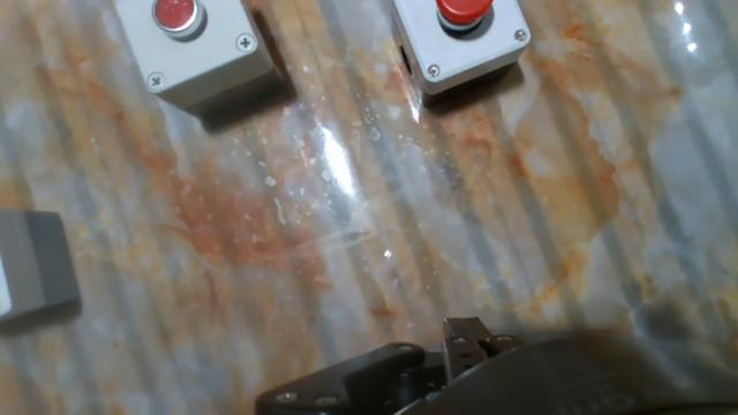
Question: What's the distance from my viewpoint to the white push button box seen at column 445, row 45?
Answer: 13.1 in

